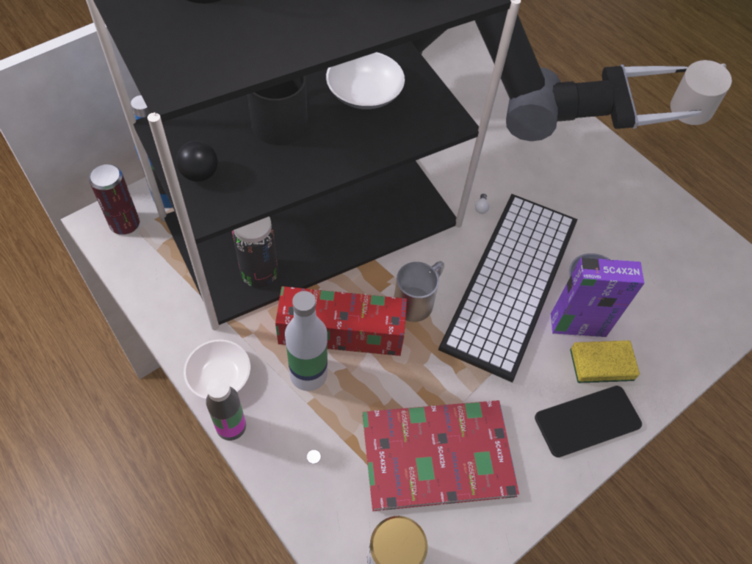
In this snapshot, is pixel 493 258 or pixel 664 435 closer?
pixel 493 258

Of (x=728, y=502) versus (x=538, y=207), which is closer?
(x=538, y=207)

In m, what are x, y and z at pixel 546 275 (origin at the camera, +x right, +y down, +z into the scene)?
(0.296, -0.012, 1.246)

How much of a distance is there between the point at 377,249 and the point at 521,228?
10.41 inches

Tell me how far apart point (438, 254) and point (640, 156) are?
48.5 cm

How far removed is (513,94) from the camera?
49.30 inches

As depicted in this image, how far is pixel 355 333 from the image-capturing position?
3.655 feet

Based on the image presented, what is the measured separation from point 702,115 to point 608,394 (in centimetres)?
53.1

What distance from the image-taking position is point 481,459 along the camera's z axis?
1069 mm

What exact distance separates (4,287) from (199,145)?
1419 mm

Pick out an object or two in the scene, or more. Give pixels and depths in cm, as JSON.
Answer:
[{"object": "phone", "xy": [587, 421], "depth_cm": 111.9}, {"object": "book", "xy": [438, 455], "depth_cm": 106.9}]

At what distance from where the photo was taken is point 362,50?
844mm

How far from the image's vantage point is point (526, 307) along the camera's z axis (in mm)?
1210

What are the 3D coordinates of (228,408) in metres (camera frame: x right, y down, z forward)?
(-0.204, 0.174, 0.989)

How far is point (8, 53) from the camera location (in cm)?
261.1

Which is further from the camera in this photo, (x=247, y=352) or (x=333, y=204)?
(x=333, y=204)

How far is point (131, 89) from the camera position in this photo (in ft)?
4.12

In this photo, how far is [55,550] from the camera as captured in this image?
68.36 inches
